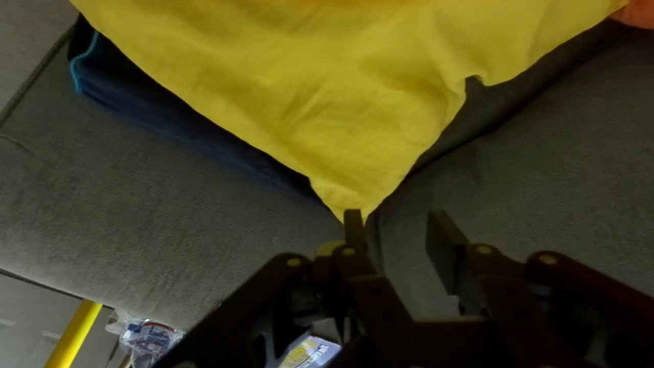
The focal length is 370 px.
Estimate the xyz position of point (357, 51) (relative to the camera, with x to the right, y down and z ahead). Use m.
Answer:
(0.023, -0.108, 0.302)

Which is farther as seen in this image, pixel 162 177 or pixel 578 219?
pixel 162 177

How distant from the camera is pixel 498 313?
0.295 feet

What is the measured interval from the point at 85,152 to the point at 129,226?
108mm

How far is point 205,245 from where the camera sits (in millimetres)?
528

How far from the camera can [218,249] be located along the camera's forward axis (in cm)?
53.4

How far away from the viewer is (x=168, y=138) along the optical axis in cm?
50.0

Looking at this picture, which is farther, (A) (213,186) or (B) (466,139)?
(B) (466,139)

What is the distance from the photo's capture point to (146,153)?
0.50 meters

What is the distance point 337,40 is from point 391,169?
0.14 metres

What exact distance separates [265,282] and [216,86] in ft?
0.91

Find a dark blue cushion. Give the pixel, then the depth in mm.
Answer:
(168, 122), 463 mm

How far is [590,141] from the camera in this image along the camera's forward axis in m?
0.44

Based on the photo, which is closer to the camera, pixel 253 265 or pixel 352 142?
pixel 352 142

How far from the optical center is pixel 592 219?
1.386 feet

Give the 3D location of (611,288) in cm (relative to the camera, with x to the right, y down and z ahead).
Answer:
(7.9, 2.9, 10.5)

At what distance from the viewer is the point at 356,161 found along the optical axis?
37.4cm

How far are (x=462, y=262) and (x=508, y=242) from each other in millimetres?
407
